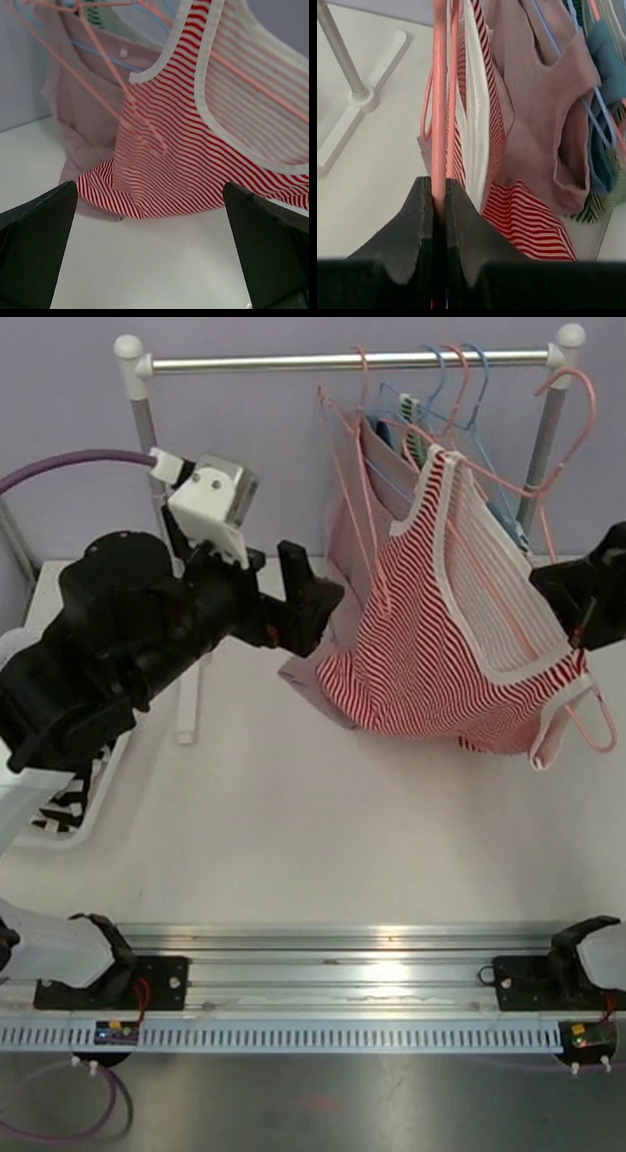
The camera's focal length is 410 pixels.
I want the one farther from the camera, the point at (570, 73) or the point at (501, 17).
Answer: the point at (501, 17)
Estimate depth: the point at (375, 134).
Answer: 77.7 cm
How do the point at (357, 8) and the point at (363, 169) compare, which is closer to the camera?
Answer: the point at (363, 169)
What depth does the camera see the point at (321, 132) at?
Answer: 79.4 cm
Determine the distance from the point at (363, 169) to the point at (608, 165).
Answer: 43.7 cm
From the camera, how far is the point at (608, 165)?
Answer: 48.3 cm
